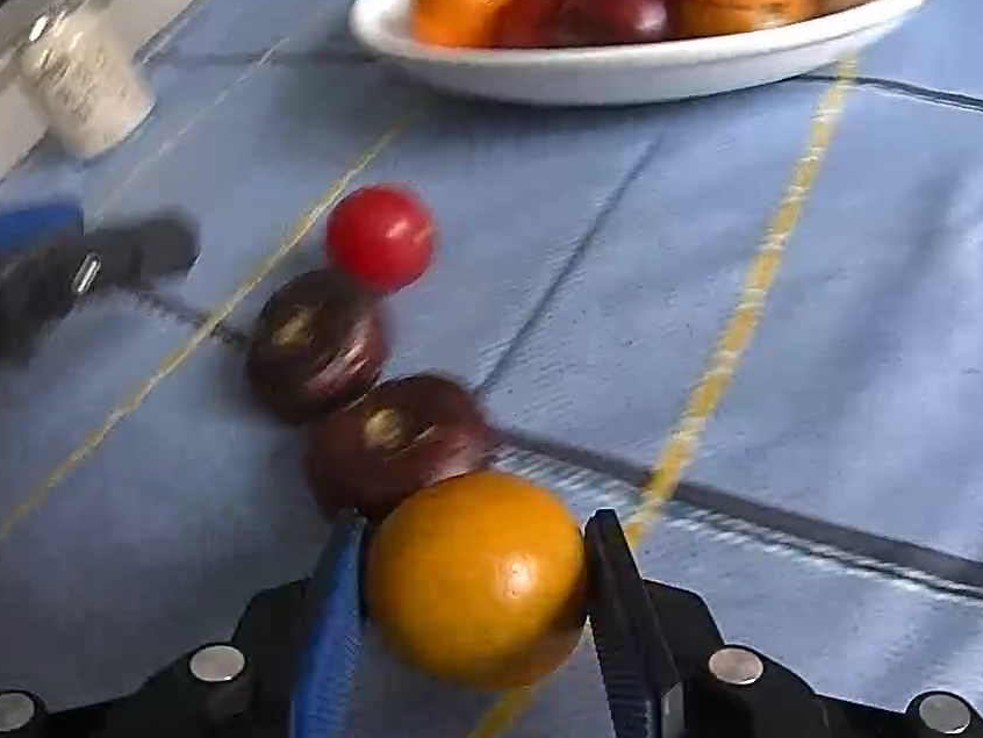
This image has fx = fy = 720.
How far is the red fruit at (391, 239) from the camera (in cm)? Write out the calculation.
True size: about 3.2 cm
Endpoints: (325, 239), (437, 239)
Size in the image = 437 - 325 = 112 px
Depth = focal length * true size / size in the image = 720 * 3.2 / 112 = 20.6 cm
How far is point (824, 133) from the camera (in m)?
0.20
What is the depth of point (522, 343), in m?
0.18
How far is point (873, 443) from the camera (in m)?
0.14
